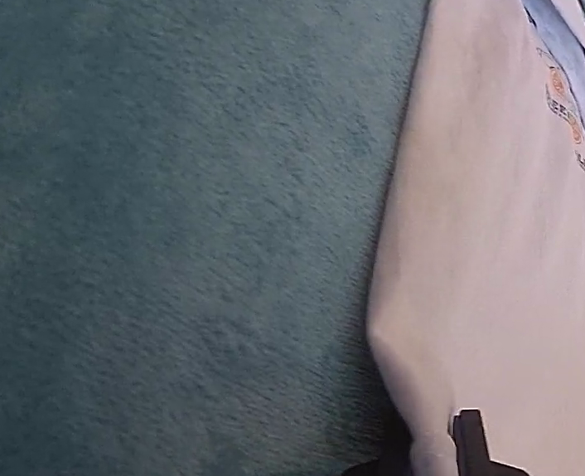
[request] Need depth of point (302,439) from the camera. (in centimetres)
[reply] roughly 10.2 cm
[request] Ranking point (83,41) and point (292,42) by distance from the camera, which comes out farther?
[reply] point (292,42)
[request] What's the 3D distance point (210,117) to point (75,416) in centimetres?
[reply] roughly 6.1 cm
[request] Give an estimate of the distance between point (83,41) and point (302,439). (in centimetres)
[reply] roughly 8.9 cm
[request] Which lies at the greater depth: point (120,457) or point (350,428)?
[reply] point (350,428)
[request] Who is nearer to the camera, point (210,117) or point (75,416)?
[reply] point (75,416)
